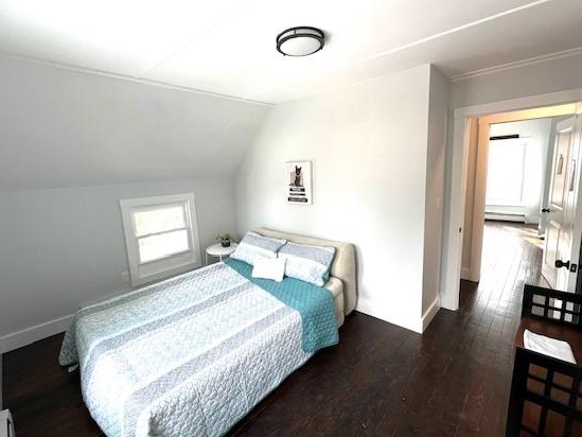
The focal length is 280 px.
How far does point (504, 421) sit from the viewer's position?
1.85 meters

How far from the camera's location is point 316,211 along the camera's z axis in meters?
3.29

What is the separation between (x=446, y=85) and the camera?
2.70m

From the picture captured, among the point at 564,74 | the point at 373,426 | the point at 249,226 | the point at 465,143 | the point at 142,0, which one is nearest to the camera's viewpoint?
the point at 142,0

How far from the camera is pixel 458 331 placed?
9.06 feet

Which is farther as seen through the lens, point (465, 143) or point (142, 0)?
point (465, 143)

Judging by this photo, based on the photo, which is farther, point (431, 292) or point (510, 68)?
point (431, 292)

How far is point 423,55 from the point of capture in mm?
2138

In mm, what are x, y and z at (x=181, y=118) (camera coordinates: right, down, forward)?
(-1200, -1096, 2922)

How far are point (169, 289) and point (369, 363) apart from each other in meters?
1.93

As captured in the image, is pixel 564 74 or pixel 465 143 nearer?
pixel 564 74

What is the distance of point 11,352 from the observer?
249cm

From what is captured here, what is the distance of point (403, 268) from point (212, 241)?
2.73 m

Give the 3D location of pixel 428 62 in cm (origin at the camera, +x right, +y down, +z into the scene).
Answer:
(110, -126, 227)

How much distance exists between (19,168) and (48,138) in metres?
0.40

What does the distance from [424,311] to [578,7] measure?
7.84ft

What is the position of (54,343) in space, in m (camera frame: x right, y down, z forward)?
(-2.37, 1.24, 2.65)

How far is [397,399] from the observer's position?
6.60 feet

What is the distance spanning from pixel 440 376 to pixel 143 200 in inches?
139

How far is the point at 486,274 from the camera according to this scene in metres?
4.10

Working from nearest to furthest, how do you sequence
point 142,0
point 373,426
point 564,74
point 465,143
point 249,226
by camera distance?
point 142,0
point 373,426
point 564,74
point 465,143
point 249,226

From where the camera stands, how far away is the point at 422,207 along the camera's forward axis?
8.25 feet

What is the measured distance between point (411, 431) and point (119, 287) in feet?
10.7
